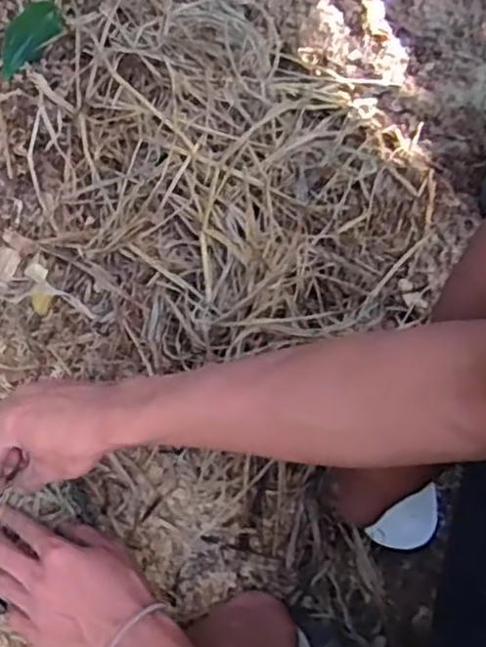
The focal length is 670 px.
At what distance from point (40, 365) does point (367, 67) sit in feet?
2.070

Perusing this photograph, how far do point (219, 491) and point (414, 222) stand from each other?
0.406 metres

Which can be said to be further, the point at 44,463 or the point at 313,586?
the point at 313,586

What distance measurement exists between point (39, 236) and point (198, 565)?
1.137ft

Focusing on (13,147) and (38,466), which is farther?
(13,147)

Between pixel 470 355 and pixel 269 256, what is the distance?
10.57 inches

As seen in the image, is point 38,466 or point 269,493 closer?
point 38,466

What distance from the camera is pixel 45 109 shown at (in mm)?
609

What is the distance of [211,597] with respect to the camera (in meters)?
0.645

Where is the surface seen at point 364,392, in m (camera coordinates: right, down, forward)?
(0.073, 0.042, 0.457)

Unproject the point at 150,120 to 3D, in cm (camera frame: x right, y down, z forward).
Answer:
(-9.9, -21.6, 68.4)

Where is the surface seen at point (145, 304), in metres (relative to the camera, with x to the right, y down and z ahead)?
(-0.100, -0.020, 0.659)

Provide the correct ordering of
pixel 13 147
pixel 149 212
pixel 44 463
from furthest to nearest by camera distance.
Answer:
1. pixel 149 212
2. pixel 13 147
3. pixel 44 463

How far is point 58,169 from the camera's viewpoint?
2.098 ft

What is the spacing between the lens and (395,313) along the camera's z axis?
79.4 centimetres

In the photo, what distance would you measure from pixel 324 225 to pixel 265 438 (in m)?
0.321

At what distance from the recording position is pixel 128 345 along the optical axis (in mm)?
660

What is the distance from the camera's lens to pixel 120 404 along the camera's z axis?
507 mm

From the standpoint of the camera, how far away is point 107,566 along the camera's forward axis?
20.40 inches

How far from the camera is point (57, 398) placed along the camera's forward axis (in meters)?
0.521

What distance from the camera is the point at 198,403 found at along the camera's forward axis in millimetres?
485

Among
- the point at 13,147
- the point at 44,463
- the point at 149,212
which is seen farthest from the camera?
the point at 149,212

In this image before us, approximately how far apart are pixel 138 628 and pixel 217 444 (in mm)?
141
